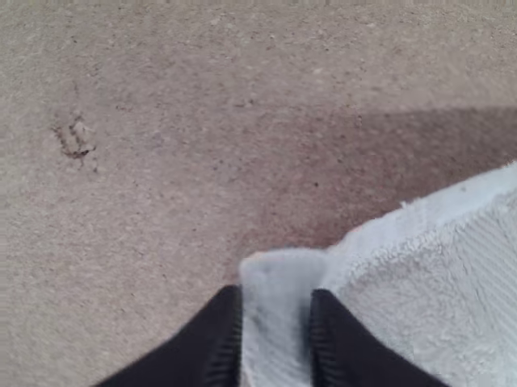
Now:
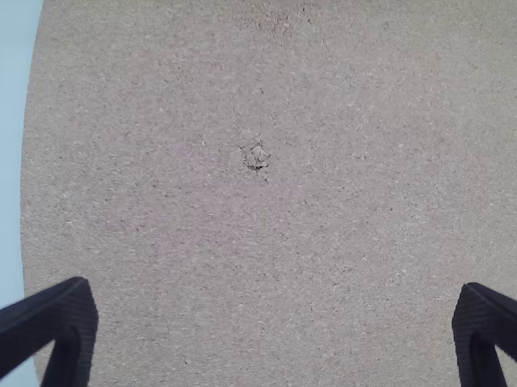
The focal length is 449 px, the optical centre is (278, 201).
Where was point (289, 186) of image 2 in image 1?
[130, 174]
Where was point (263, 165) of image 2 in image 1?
[89, 149]
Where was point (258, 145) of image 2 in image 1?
[78, 120]
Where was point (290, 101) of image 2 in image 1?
[116, 41]
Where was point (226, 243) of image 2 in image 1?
[64, 271]
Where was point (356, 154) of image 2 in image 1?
[234, 100]
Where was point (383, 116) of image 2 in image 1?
[276, 28]
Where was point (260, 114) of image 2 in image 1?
[75, 74]
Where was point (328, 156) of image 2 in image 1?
[185, 112]
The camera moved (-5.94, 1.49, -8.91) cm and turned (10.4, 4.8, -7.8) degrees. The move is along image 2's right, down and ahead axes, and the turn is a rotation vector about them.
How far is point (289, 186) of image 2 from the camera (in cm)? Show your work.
Match in image 1: (130, 174)
Lens distortion: too large to triangulate
Estimated depth ≈ 21.1 cm
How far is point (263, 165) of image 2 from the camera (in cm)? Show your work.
Match in image 1: (89, 149)
Lens distortion: too large to triangulate
Estimated depth ≈ 20.9 cm
